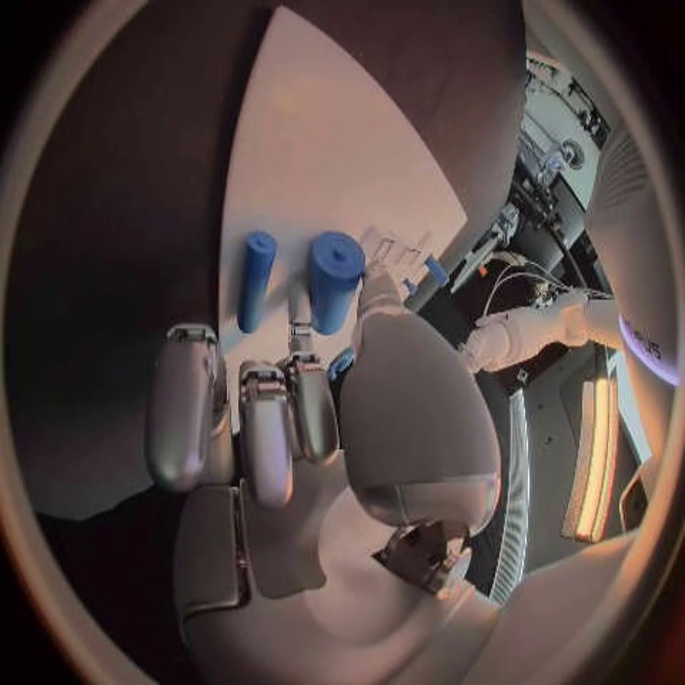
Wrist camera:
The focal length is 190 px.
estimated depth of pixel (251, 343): 15.2 cm
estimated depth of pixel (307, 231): 10.7 cm
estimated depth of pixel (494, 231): 116.2 cm
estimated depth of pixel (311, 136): 6.6 cm
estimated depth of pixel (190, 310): 9.0 cm
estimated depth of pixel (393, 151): 9.6 cm
